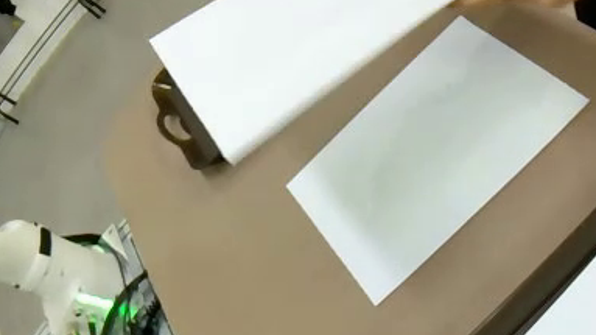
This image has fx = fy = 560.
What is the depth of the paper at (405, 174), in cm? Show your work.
Physical size: about 29.4 cm
Opposite edges: (332, 246), (525, 58)
Apparent size = sqrt((525 - 332)^2 + (246 - 58)^2) = 269 px
Depth = focal length * physical size / apparent size = 560 * 29.4 / 269 = 61.2 cm
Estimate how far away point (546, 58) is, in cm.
55.6
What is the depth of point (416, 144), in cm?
60.0
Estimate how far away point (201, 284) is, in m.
0.689
